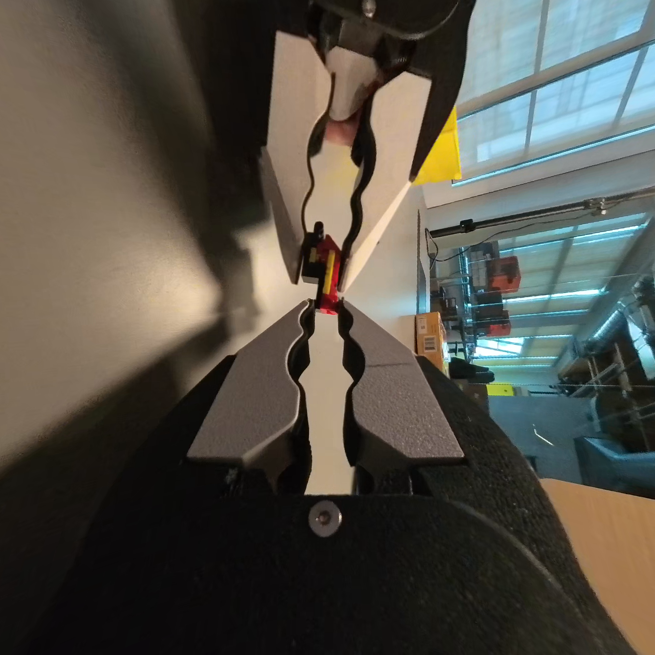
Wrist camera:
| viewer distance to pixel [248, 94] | 0.16 metres |
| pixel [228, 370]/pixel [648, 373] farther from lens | pixel [648, 373] |
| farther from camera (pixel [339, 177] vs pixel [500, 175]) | pixel [500, 175] |
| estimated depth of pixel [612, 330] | 4.19 metres |
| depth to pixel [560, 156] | 2.73 metres |
